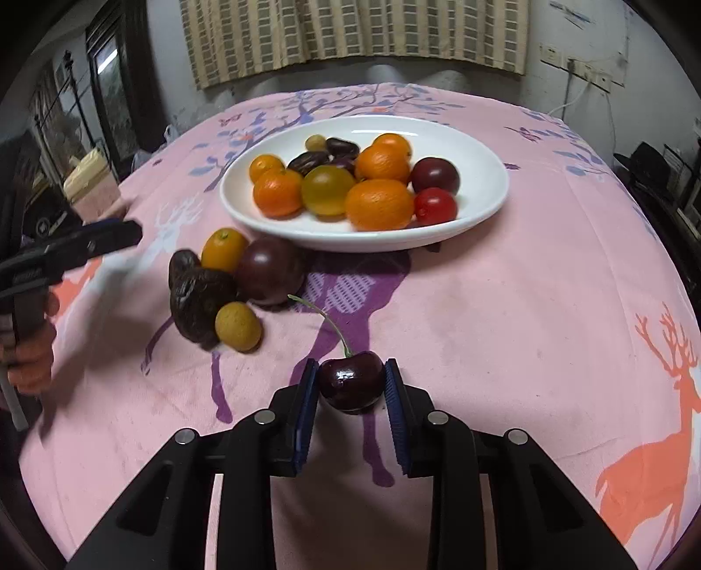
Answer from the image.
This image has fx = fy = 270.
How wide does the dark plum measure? approximately 0.039 metres
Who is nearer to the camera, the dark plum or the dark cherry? the dark cherry
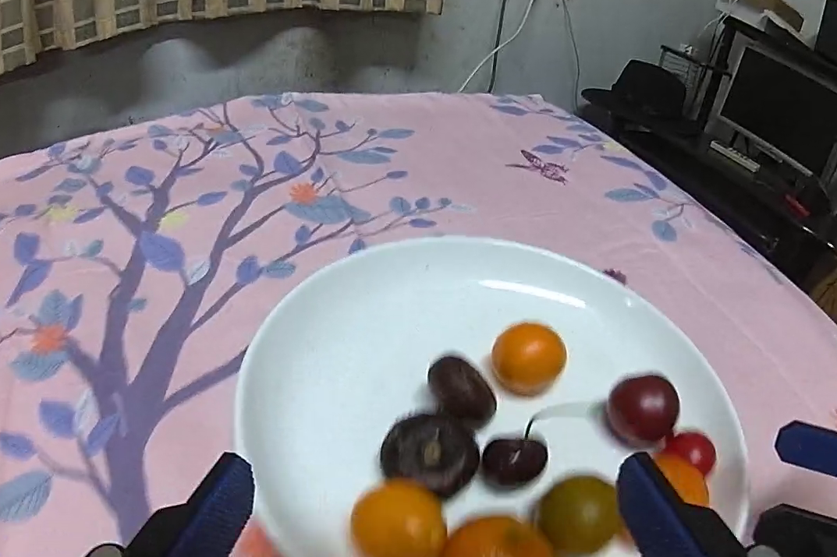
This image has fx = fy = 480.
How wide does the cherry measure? approximately 0.029 metres
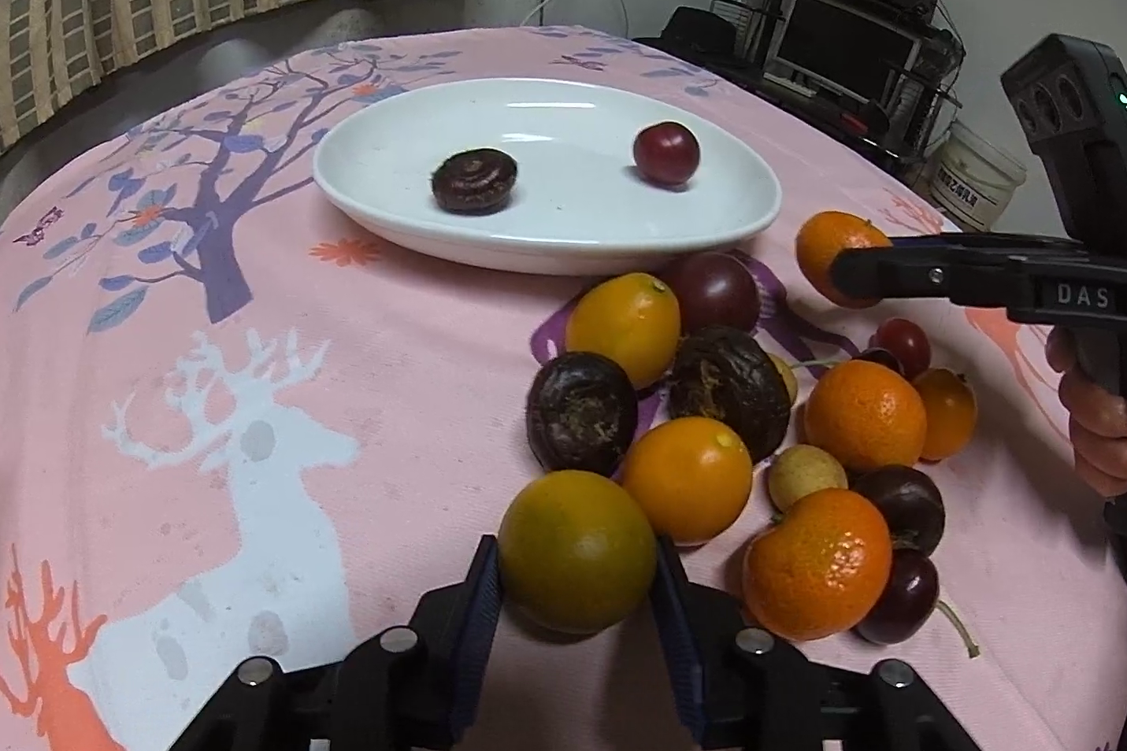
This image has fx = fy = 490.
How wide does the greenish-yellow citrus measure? approximately 0.035 metres
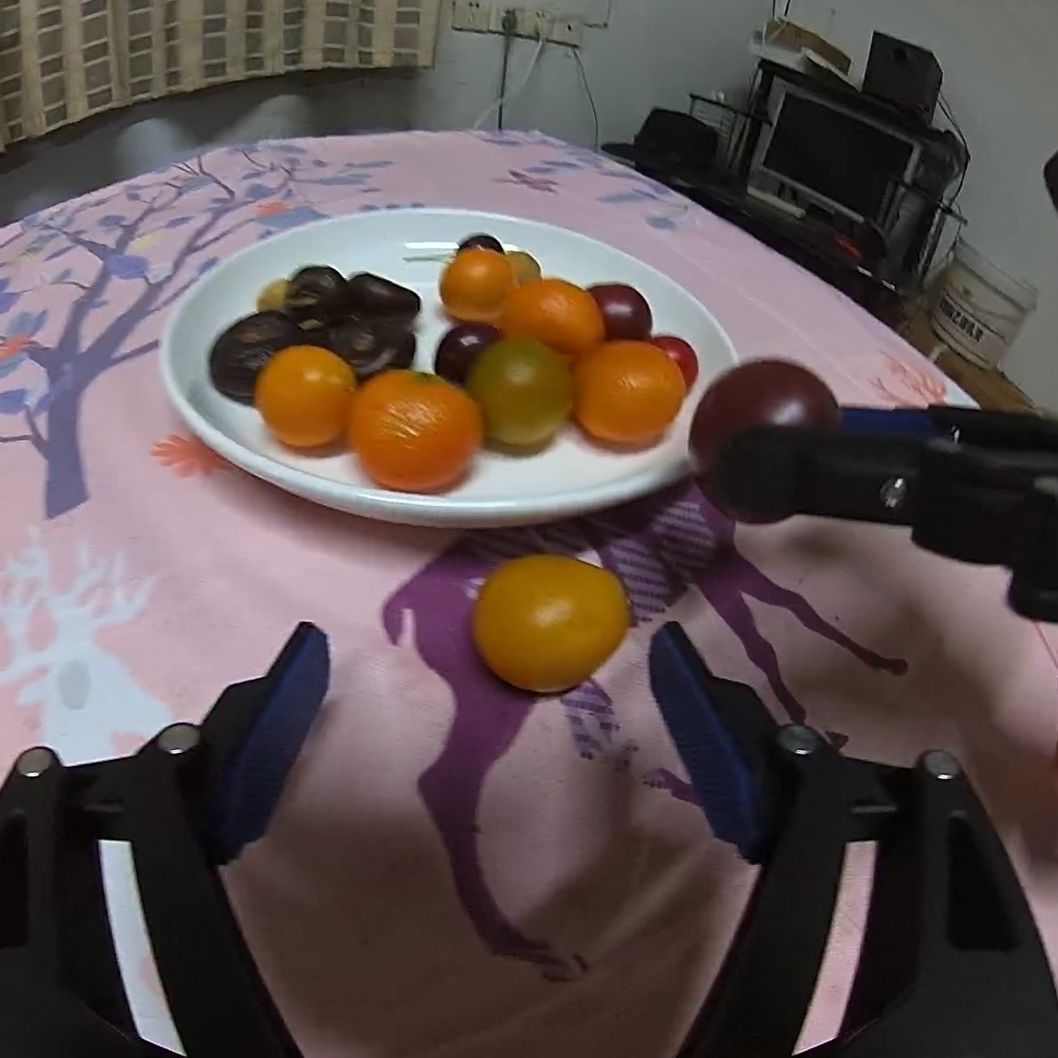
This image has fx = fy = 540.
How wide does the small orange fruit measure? approximately 0.038 metres
